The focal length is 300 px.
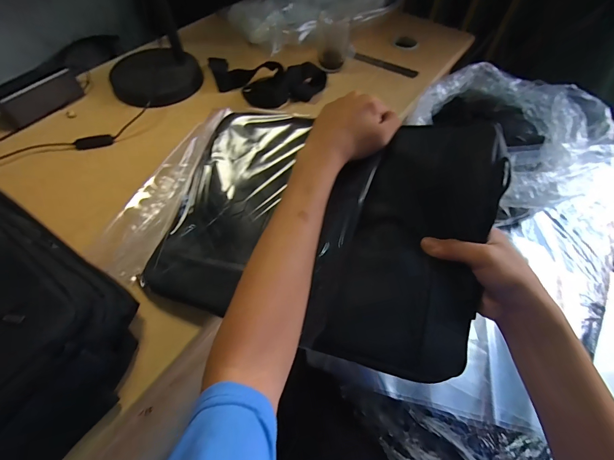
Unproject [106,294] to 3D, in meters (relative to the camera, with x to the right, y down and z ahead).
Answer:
(-0.204, 0.066, 0.305)

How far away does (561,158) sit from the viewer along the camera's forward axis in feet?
1.738

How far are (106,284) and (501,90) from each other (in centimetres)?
82.5

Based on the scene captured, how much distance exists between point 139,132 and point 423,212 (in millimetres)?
474

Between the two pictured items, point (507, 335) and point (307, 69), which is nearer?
point (507, 335)

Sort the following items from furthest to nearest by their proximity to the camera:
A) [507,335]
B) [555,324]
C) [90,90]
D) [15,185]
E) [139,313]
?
[90,90] > [15,185] > [139,313] > [507,335] > [555,324]

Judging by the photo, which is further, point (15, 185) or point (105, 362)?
point (15, 185)

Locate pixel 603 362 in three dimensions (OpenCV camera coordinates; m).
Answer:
(1.072, 0.482, 1.085)

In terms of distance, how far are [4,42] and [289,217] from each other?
1170 millimetres

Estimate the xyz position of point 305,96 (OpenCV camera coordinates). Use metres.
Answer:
(-0.002, -0.264, 0.590)

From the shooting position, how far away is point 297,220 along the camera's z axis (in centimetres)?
28.6

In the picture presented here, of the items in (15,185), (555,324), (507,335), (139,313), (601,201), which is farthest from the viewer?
(601,201)

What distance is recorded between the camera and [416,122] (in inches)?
21.17

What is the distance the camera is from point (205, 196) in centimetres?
38.2

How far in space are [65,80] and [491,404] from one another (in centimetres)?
87.0

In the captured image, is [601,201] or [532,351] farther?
[601,201]

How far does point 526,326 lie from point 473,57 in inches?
39.90

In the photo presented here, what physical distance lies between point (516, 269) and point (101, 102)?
698mm

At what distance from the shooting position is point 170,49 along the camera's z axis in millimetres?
567

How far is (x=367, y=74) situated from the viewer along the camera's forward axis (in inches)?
25.15

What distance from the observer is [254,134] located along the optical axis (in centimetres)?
40.5

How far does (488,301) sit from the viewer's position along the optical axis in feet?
0.955

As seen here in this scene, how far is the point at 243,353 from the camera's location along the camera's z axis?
22.4 centimetres
